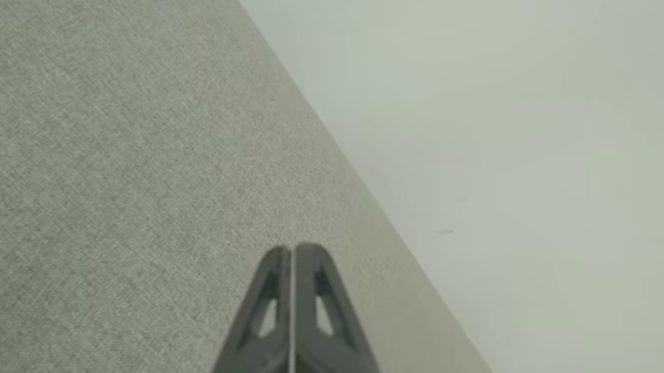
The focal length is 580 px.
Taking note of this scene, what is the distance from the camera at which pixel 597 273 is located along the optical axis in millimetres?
716

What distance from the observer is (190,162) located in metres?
0.297

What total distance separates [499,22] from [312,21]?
0.191 metres

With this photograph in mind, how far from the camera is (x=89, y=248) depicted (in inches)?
8.43

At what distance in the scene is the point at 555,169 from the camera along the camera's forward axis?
0.671 m

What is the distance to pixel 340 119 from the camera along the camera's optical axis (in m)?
0.668

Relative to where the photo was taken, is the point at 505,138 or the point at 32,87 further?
the point at 505,138

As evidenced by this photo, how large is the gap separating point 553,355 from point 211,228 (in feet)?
2.086

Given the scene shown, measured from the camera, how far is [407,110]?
65.5 centimetres

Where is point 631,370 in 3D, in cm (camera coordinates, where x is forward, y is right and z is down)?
(76.5, 40.1, 24.6)

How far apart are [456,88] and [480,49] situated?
0.045 metres

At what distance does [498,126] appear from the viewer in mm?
657

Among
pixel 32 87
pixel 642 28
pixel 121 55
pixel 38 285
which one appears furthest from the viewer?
pixel 642 28

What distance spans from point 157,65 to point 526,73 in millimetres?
438

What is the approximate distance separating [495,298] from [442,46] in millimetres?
327

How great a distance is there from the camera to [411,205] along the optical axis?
2.299ft

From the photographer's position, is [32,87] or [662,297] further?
[662,297]

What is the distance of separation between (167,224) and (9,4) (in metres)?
0.116

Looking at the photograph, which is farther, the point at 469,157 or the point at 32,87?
the point at 469,157

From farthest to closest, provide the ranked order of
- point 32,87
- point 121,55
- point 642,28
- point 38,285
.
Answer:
point 642,28 → point 121,55 → point 32,87 → point 38,285

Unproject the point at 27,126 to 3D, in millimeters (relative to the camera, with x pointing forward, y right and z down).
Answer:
(216, -119, -24)

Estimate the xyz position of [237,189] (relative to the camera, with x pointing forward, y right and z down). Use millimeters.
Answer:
(324, -54, 2)

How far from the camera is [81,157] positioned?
233 mm
